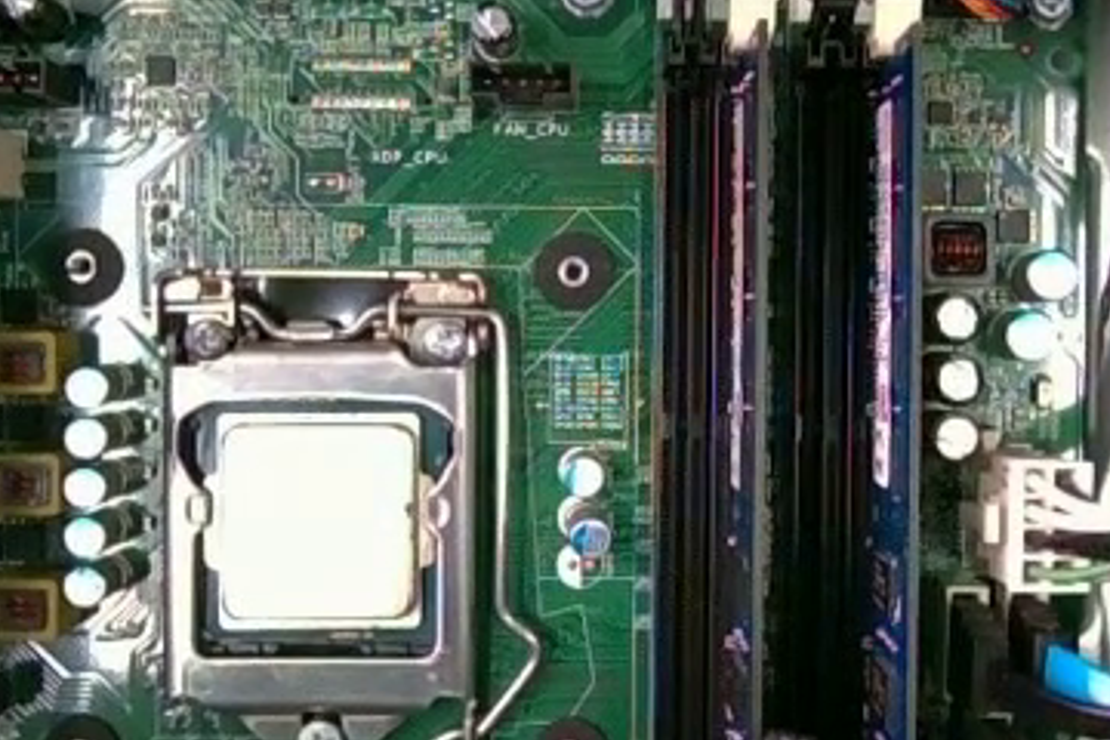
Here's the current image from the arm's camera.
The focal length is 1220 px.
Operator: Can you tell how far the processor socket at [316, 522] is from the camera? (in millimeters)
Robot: Close to 183 millimeters.
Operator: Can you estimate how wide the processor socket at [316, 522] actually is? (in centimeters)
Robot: 3 centimeters wide.
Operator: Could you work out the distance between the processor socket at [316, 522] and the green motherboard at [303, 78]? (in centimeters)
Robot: My estimate is 7 centimeters.
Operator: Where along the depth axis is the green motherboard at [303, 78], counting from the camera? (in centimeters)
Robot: The camera is 19 centimeters from the green motherboard at [303, 78].
